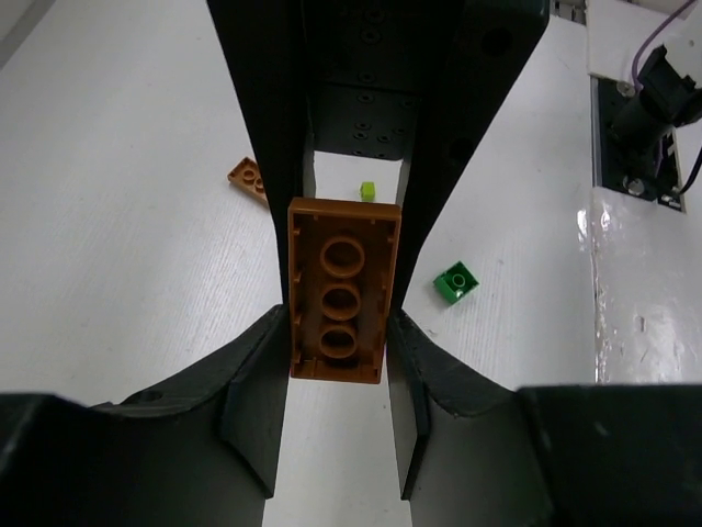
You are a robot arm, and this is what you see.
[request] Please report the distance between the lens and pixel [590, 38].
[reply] 654 mm.
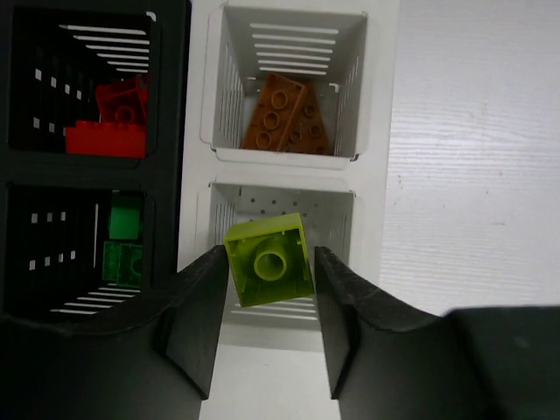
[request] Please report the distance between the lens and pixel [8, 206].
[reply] 181 mm.
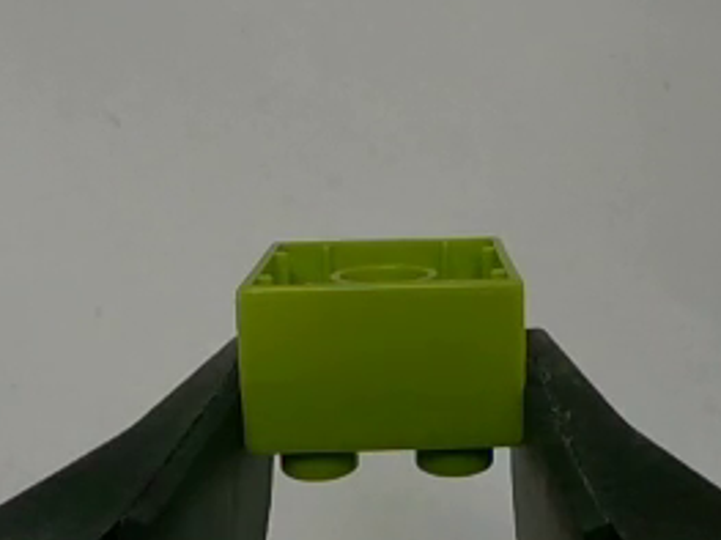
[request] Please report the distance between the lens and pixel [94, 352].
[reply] 419 mm.
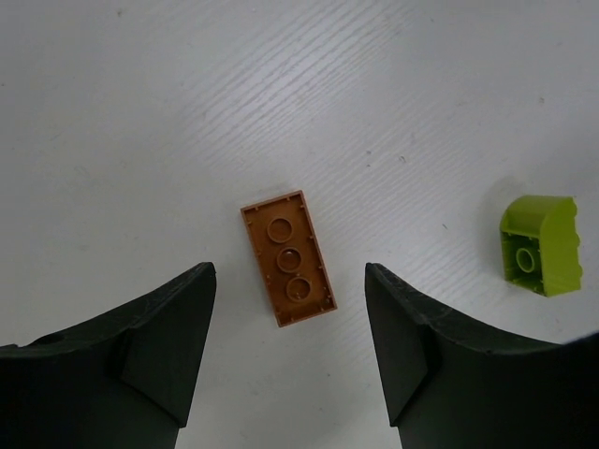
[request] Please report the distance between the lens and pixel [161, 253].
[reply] 188 mm.
